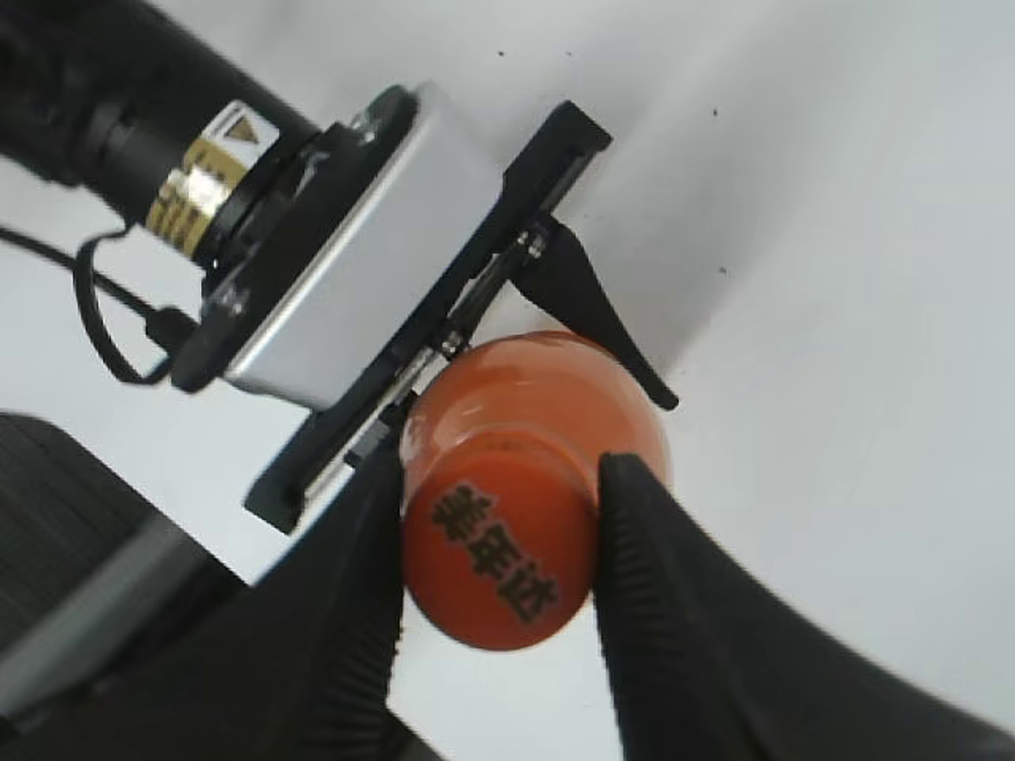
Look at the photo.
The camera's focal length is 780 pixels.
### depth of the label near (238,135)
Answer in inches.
about 8.5 in

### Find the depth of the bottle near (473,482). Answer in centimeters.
about 11.0 cm

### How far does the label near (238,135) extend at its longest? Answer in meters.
about 0.045 m

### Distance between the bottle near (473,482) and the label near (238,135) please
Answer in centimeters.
about 15.0 cm

